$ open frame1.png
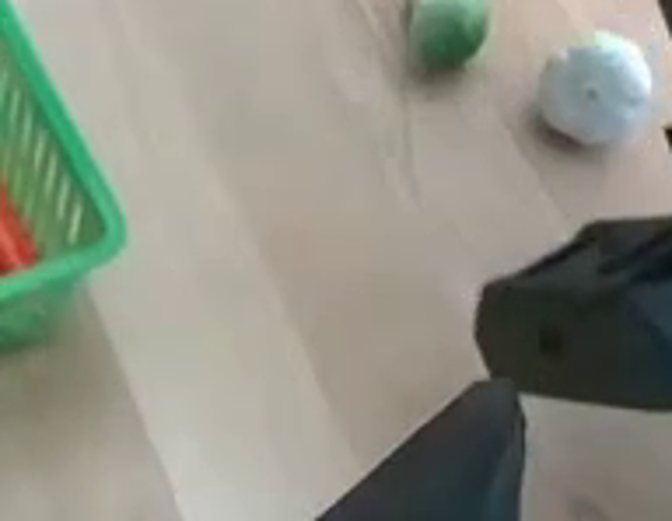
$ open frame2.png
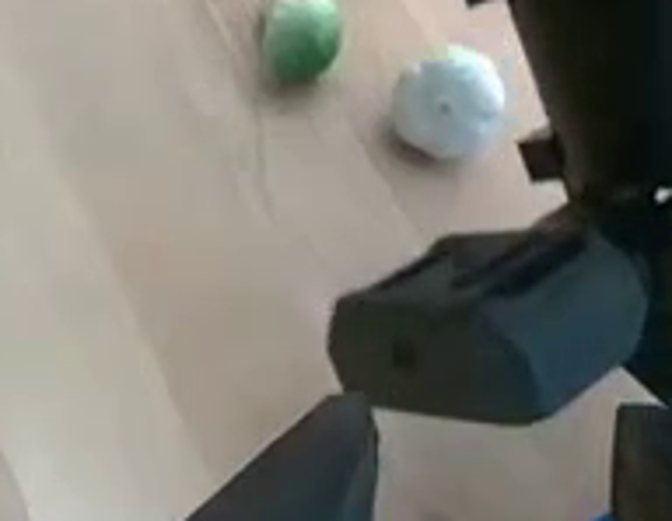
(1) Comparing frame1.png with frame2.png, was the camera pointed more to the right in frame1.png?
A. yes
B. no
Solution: B
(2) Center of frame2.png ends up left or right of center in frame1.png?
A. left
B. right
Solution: B
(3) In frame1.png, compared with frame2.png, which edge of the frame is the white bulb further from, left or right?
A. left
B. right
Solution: A
